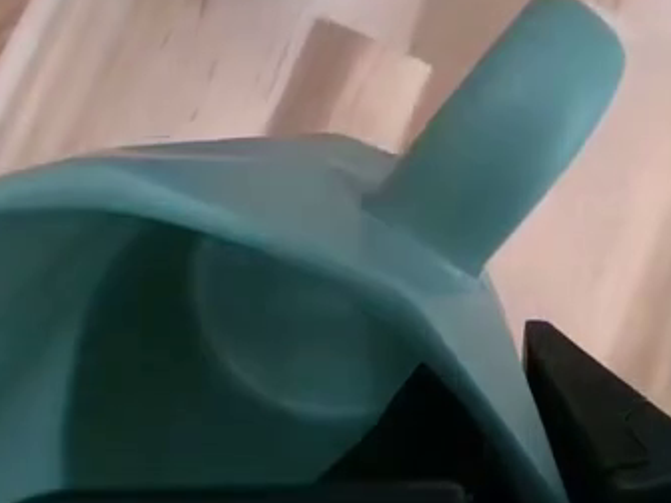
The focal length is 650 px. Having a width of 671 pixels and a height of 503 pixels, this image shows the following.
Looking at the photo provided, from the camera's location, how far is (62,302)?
0.105 meters

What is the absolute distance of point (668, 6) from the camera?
0.226 m

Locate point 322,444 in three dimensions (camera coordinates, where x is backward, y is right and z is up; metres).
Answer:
(-0.131, -0.002, -0.038)

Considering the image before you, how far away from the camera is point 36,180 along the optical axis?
0.058 metres

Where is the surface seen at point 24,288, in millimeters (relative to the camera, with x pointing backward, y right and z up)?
(-94, -41, -5)

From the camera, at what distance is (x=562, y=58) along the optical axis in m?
0.062

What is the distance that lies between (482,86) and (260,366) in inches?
3.41

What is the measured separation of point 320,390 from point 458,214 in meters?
0.076

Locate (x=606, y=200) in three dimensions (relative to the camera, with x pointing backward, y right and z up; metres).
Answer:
(-0.222, 0.098, 0.018)

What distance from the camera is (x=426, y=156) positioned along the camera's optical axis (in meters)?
0.066

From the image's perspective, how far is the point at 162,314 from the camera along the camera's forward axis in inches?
5.03

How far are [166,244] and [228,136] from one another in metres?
0.108

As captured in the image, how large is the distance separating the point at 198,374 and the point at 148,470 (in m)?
0.020

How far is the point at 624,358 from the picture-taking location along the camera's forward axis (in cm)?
21.7

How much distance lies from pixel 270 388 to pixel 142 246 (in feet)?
0.125

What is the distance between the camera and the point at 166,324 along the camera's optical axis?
0.422ft

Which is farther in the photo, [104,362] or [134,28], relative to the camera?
[134,28]

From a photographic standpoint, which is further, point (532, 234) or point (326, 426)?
point (532, 234)

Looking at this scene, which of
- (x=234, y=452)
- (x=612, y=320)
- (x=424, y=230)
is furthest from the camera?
(x=612, y=320)

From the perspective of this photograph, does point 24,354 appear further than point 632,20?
No

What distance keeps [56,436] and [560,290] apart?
165 mm

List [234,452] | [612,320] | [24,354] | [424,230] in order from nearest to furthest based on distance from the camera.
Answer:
[424,230], [24,354], [234,452], [612,320]

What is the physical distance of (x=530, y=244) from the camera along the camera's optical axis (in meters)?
0.221
